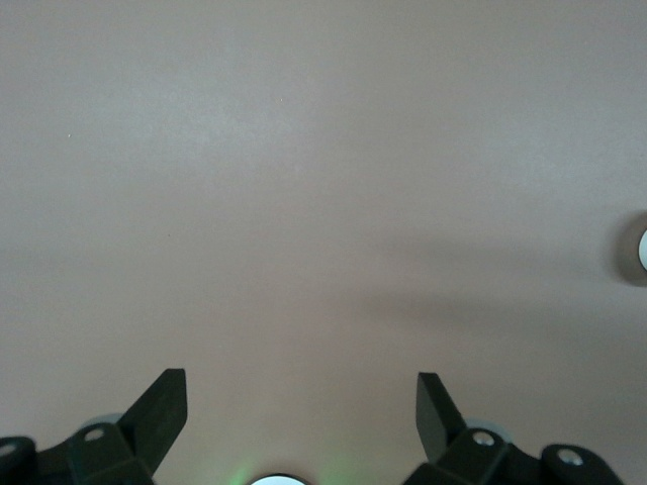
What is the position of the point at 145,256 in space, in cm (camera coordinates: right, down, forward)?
(-28.9, 1.5, 62.0)

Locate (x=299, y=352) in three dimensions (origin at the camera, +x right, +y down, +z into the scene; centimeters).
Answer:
(-4.4, 17.3, 64.2)

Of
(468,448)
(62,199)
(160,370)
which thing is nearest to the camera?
(468,448)

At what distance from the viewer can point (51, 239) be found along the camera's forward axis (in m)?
0.620

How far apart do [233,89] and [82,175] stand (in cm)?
27.0

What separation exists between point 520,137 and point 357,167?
0.799 feet

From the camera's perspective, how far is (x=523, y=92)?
563mm

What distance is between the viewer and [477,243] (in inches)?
23.76

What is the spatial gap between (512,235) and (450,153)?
16.0 centimetres

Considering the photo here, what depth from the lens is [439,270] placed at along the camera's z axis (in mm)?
612

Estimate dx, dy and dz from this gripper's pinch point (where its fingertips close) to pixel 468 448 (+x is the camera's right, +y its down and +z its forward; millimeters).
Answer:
(49, -8, -59)

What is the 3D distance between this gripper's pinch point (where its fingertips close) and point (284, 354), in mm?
496

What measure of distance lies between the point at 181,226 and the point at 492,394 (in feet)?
1.882

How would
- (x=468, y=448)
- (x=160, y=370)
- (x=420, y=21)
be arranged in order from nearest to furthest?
1. (x=468, y=448)
2. (x=420, y=21)
3. (x=160, y=370)

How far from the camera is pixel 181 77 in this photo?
1.874 ft

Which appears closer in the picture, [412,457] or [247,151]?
[247,151]

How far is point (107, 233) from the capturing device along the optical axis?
2.019 feet

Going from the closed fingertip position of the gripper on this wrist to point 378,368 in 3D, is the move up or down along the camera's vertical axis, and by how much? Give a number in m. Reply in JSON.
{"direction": "down", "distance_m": 0.137}

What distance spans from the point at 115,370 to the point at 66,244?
0.224m

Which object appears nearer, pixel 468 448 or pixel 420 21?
pixel 468 448

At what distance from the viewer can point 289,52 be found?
0.561 meters

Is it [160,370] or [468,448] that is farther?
[160,370]

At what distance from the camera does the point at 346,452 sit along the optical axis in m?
0.672

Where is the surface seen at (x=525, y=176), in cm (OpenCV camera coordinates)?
(29.8, -10.6, 58.4)

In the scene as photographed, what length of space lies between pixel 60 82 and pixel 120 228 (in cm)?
23.1

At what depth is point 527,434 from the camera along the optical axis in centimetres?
65.4

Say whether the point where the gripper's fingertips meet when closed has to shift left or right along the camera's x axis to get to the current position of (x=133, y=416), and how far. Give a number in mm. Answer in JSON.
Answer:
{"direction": "left", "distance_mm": 48}
